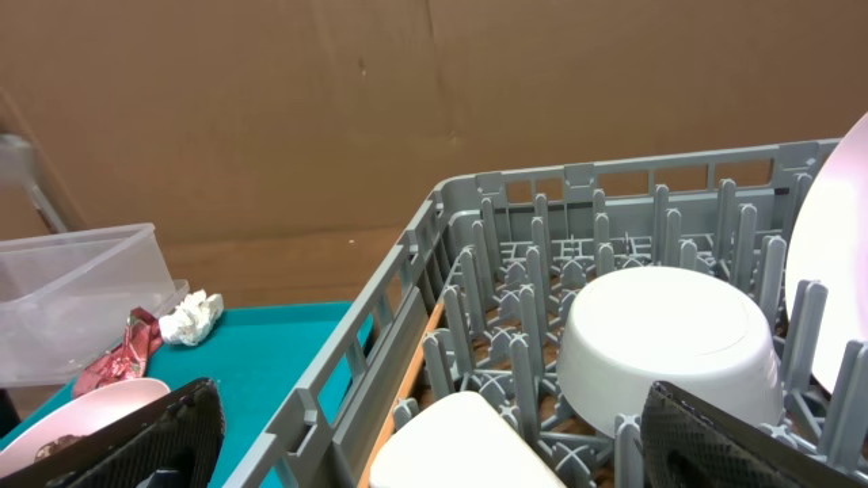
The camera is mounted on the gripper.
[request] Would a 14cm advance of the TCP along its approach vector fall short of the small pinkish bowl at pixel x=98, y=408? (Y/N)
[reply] Y
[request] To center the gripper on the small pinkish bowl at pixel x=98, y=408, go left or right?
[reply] left
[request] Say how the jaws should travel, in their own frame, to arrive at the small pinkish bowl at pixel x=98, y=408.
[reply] 26.9cm left, 19.7cm down, 19.0cm forward
